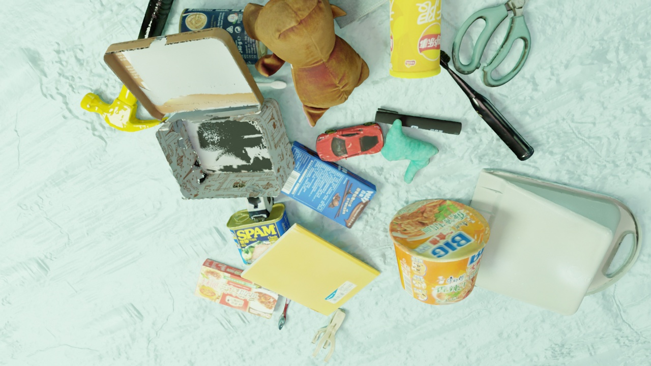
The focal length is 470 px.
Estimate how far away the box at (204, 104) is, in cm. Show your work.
Edges: (166, 35), (261, 197)
True size ≈ 26.5 cm
Size in the image = √((261 − 166)² + (197 − 35)²) = 188 px
Depth = focal length × true size / size in the image = 470 × 26.5 / 188 = 66.2 cm
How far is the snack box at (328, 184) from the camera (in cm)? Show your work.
Edges: (291, 146), (375, 194)
True size ≈ 15.9 cm
Size in the image = √((375 − 291)² + (194 − 146)²) = 97 px
Depth = focal length × true size / size in the image = 470 × 15.9 / 97 = 77.0 cm
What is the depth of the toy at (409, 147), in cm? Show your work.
Edges: (386, 134), (427, 165)
True size ≈ 8.0 cm
Size in the image = √((427 − 386)² + (165 − 134)²) = 51 px
Depth = focal length × true size / size in the image = 470 × 8.0 / 51 = 73.7 cm
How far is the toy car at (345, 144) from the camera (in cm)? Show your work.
Edges: (316, 149), (382, 135)
True size ≈ 10.6 cm
Size in the image = √((382 − 316)² + (149 − 135)²) = 67 px
Depth = focal length × true size / size in the image = 470 × 10.6 / 67 = 74.4 cm
